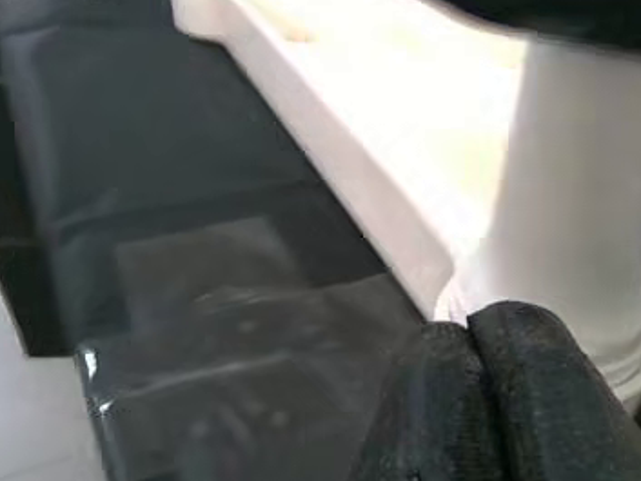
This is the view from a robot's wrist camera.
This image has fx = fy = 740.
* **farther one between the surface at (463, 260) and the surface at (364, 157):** The surface at (364, 157).
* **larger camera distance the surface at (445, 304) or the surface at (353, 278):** The surface at (353, 278).
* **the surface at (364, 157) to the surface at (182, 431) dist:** 10.0 centimetres.
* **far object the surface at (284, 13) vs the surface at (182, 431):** The surface at (284, 13).
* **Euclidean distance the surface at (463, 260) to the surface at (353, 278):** 6.1 centimetres.
